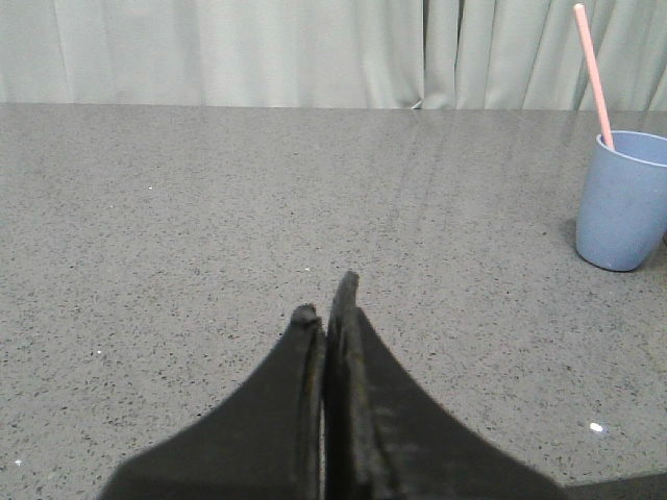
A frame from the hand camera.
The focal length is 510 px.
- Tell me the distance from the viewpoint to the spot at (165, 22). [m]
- 0.708 metres
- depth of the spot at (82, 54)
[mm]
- 711 millimetres
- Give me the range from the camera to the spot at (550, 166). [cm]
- 65.4 centimetres
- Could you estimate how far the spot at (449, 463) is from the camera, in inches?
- 2.5 inches
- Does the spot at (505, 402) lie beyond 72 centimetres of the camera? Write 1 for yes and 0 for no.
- 0
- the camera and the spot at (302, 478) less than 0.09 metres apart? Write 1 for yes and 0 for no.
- 1
